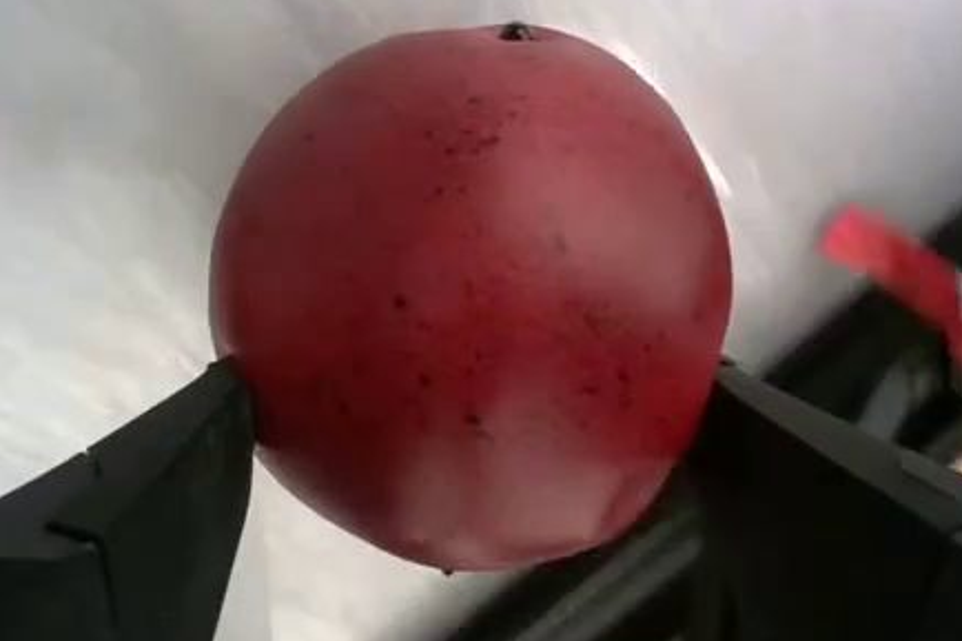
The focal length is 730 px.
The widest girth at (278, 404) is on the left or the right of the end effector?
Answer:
left
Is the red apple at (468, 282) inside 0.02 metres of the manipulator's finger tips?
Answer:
No.
